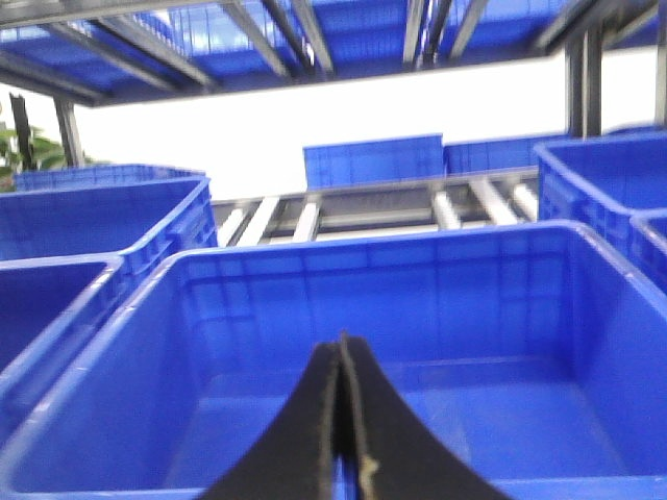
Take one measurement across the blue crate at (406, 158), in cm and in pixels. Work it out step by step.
Real span ≈ 41.3 cm
Edge pixels: (306, 168), (441, 155)
Span in the image = sqrt((441 - 306)^2 + (168 - 155)^2) = 136 px
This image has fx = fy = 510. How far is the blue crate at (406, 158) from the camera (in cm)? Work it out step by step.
Distance from the camera = focal length * real span / span in the image = 510 * 41.3 / 136 = 154.9 cm
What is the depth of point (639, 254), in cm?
49.4
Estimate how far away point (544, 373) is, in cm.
55.1
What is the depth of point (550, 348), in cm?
56.4
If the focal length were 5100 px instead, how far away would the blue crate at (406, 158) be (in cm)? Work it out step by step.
Distance from the camera = focal length * real span / span in the image = 5100 * 41.3 / 136 = 1548.8 cm
